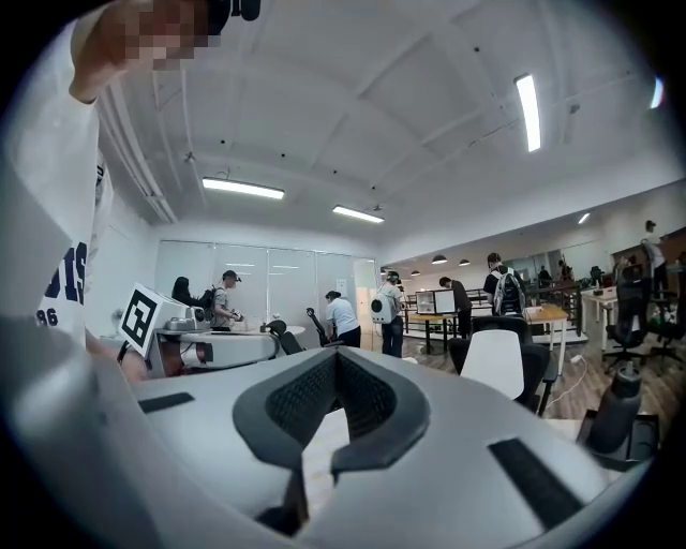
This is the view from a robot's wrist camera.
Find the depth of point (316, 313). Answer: 3561 mm.
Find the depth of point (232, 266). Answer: 2839 mm.
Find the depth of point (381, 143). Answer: 2338 mm.
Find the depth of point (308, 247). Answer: 3759 mm.
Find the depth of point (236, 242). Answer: 2943 mm.
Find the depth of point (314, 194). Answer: 3484 mm.
